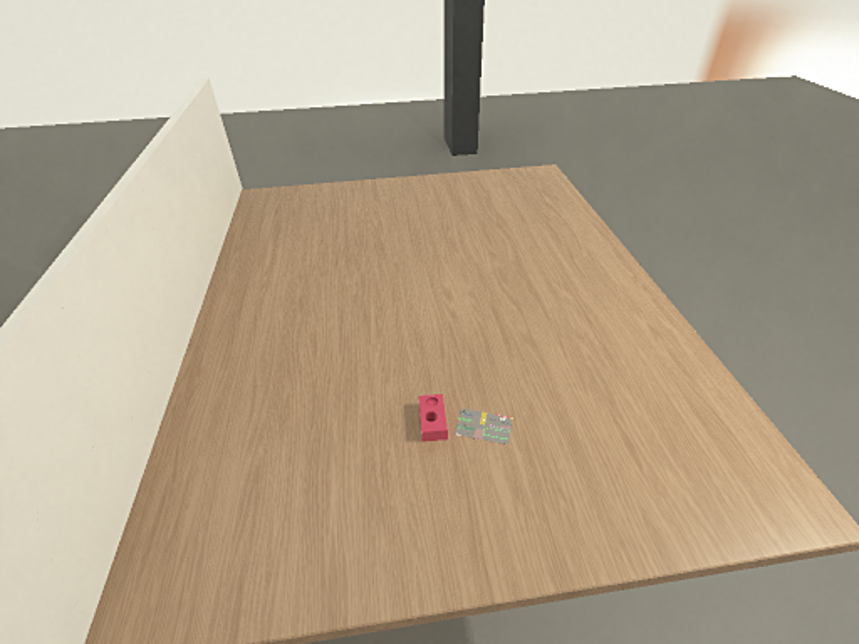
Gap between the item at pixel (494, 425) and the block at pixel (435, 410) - 13 millimetres
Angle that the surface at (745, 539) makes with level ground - 0 deg
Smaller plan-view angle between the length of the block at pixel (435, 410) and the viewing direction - 4 deg
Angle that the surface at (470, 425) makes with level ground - 0 deg
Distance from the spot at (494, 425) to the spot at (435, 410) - 99 millimetres
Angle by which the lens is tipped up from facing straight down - 49 deg
